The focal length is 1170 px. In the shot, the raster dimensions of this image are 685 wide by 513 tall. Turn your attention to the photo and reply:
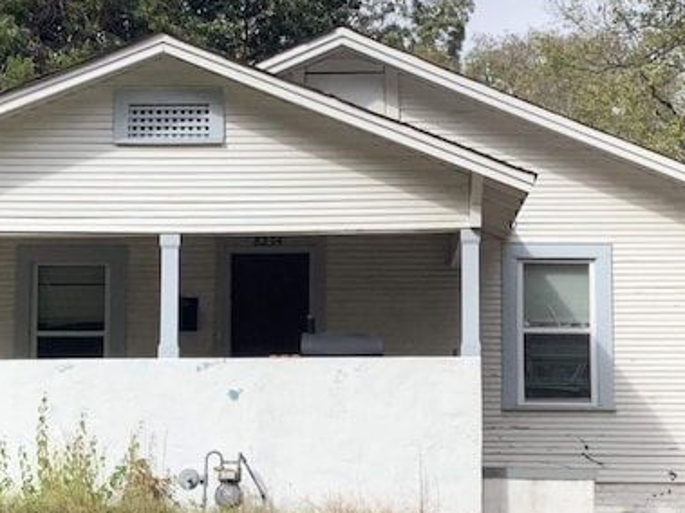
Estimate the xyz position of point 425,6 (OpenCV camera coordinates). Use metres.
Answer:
(2.54, -7.67, 35.92)

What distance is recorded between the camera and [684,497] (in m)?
12.6

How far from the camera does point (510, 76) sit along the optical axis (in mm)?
33305

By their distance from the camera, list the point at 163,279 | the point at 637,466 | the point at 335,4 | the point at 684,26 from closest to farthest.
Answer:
the point at 163,279, the point at 637,466, the point at 684,26, the point at 335,4

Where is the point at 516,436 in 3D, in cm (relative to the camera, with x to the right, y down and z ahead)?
(190, 197, 1278)

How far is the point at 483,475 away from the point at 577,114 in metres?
16.1

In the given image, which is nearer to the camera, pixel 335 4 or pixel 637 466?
pixel 637 466

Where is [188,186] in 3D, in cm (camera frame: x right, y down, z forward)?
(-142, -64, 1079)

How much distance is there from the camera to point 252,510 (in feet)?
31.6

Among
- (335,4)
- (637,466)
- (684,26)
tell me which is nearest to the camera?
(637,466)

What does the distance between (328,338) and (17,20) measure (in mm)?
14798

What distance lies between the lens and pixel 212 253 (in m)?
13.6

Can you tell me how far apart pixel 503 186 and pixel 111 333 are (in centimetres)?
523

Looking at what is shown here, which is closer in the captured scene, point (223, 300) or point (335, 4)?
point (223, 300)

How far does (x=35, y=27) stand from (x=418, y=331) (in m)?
14.1

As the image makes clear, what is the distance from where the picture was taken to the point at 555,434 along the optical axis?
12.8 meters

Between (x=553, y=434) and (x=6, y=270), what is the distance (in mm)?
6540

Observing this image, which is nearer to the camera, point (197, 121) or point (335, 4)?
point (197, 121)

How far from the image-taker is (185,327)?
1345 cm

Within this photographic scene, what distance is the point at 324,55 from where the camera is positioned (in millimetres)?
13778

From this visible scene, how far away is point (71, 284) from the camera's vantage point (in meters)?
13.7

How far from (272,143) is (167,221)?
47.7 inches

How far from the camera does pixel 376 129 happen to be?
34.3 feet
